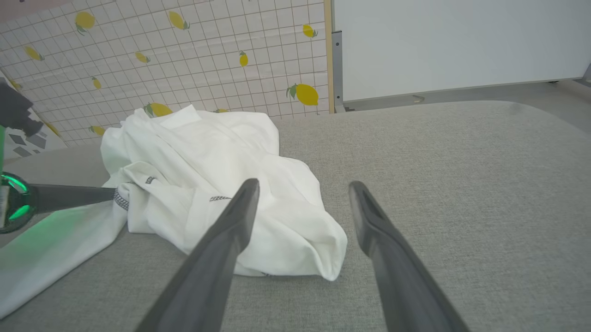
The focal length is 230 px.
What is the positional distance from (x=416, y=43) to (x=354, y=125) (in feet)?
2.579

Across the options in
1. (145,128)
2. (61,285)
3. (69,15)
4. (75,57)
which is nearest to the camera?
(61,285)

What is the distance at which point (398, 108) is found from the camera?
15.23 inches

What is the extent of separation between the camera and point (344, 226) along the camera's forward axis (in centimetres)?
20.2

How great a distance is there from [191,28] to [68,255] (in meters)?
0.748

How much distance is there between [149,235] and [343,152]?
9.13 inches

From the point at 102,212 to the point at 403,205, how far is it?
32.1 cm

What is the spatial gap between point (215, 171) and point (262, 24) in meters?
0.664

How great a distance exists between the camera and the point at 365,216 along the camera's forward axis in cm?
8.6

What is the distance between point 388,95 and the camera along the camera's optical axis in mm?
1028

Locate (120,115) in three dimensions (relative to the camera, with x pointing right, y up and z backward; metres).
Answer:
(-0.733, 0.212, -0.929)

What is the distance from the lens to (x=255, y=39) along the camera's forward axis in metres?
0.742

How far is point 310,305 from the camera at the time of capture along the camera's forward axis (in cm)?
15.9

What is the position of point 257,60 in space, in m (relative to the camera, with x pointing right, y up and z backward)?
(-0.134, 0.367, -0.784)

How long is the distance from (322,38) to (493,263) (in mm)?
755

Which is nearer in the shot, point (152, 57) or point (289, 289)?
point (289, 289)

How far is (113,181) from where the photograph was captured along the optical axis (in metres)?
0.270

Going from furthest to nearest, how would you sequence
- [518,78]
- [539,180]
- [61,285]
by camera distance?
[518,78], [539,180], [61,285]

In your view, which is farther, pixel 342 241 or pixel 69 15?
pixel 69 15

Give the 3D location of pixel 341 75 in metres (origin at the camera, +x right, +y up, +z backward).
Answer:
(0.194, 0.385, -0.964)

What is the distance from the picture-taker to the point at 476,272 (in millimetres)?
161

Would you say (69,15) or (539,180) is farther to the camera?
(69,15)

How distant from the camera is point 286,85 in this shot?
2.742 ft
